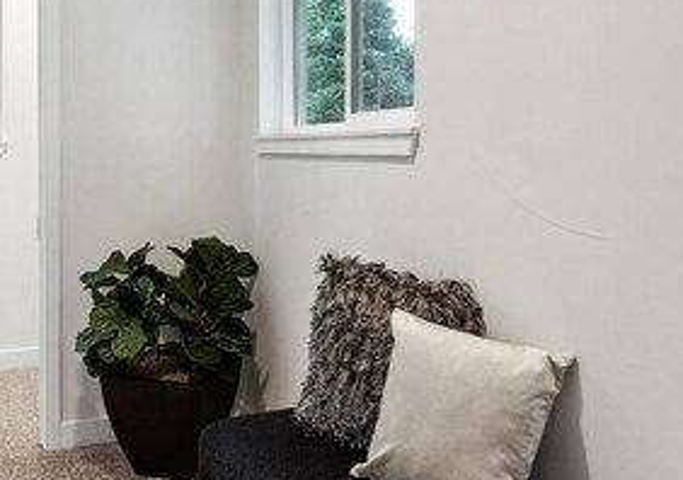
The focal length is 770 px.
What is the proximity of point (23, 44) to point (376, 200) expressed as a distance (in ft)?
9.73

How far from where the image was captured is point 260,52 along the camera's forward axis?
3.16m

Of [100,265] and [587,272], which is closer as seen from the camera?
[587,272]

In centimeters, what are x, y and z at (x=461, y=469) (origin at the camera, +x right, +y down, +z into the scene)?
(23, 44, 153)

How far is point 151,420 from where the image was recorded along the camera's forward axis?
2.91 meters

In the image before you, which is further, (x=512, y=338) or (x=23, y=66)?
(x=23, y=66)

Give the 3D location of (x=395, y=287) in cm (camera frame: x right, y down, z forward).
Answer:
(13, 11, 195)

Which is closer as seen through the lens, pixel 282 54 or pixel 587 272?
pixel 587 272

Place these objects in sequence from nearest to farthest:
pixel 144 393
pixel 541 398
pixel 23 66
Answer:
pixel 541 398, pixel 144 393, pixel 23 66

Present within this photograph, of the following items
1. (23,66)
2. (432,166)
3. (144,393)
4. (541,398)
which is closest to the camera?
(541,398)

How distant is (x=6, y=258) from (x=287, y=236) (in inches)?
88.1

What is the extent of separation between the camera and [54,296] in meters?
3.20

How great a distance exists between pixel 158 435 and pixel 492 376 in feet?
5.77

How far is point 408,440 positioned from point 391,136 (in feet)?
2.99

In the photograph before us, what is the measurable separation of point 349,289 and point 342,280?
8 cm

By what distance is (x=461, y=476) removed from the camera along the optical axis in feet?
5.02

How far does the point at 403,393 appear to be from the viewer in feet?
5.49

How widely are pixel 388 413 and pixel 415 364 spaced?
0.13 metres

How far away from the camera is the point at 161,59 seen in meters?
3.29

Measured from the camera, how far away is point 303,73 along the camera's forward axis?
310 cm

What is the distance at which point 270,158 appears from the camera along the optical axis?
314 centimetres

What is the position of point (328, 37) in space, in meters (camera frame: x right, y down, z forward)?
(-0.05, -0.77, 2.85)

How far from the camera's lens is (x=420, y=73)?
6.71 ft
